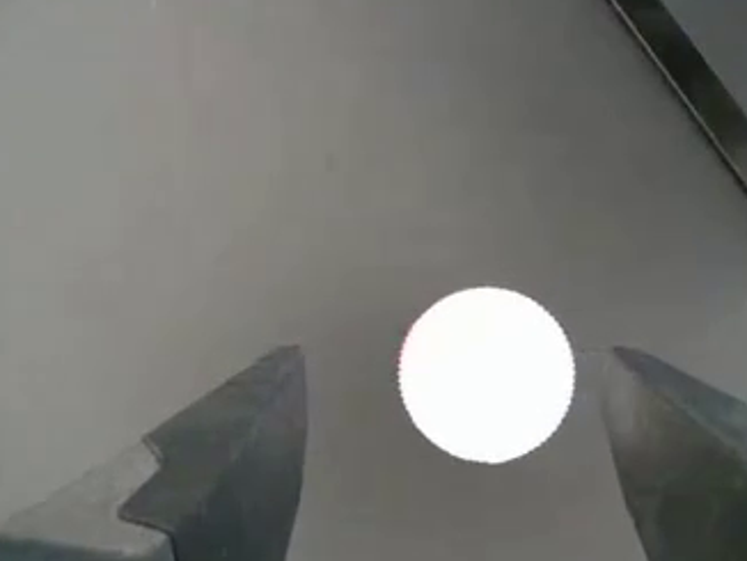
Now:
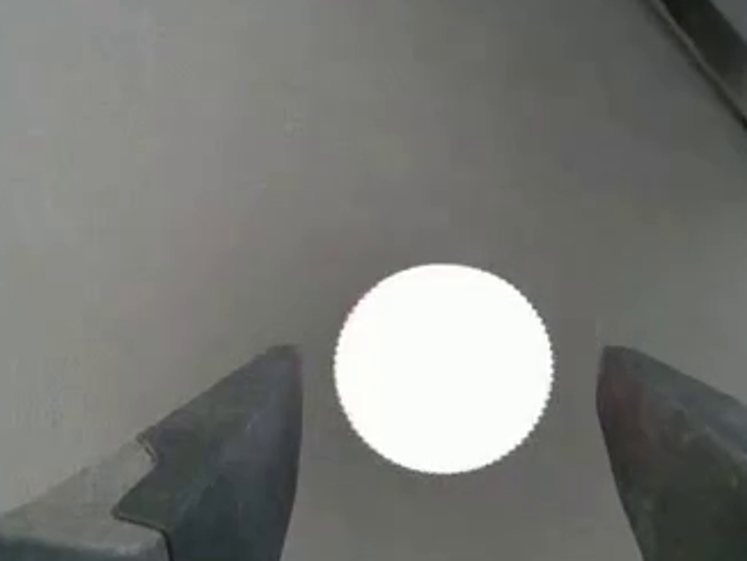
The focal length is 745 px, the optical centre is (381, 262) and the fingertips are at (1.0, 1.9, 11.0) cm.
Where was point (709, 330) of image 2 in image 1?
[707, 365]
